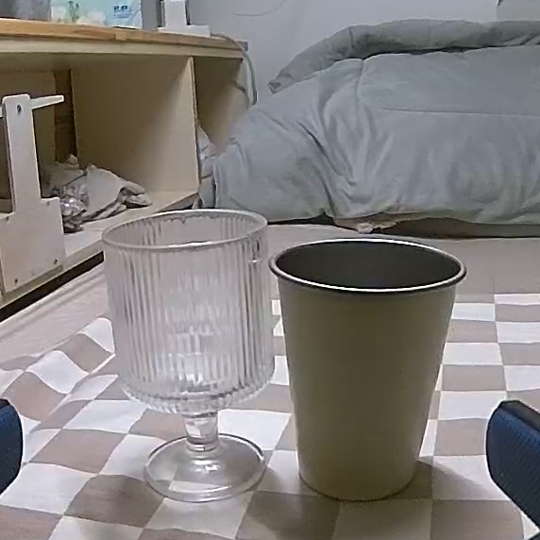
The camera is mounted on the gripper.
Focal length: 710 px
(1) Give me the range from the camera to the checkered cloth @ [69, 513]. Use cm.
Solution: The camera sees the checkered cloth @ [69, 513] at a depth of 29.9 cm.
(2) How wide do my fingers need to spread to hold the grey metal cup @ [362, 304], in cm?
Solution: The real width of the grey metal cup @ [362, 304] is roughly 6.6 cm.
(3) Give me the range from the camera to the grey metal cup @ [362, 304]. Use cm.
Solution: From the lens, the grey metal cup @ [362, 304] is about 27.0 cm away.
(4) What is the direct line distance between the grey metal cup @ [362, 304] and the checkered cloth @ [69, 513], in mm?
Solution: The distance from the grey metal cup @ [362, 304] to the checkered cloth @ [69, 513] is 164 mm.
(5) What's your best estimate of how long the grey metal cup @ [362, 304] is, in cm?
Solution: Judging from the image, the grey metal cup @ [362, 304] is about 12.0 cm long.
